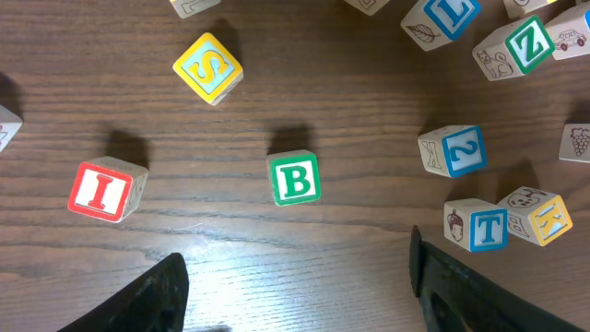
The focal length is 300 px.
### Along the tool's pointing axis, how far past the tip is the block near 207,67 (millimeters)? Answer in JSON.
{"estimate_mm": 109}

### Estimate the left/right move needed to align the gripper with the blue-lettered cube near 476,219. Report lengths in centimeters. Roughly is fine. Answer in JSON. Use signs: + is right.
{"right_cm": 13}

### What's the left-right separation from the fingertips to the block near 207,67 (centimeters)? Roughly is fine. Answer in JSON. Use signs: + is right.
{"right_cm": -5}

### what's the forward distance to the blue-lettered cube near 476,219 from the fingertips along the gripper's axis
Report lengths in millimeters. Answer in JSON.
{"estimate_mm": 105}

